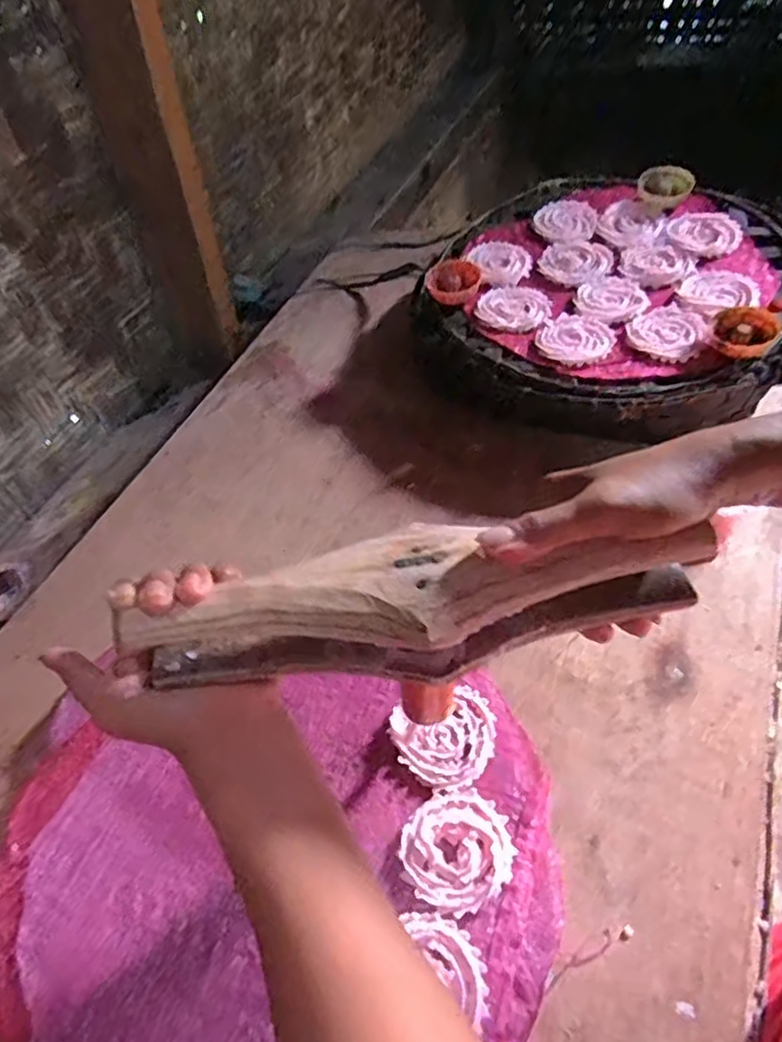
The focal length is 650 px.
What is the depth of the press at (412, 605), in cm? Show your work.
Edges: (112, 613), (695, 598)
Physical span ≈ 29.9 cm
Apparent span = √((695 − 112)² + (613 − 598)²) = 583 px
Distance from the camera = focal length × physical span / apparent span = 650 × 29.9 / 583 = 33.3 cm
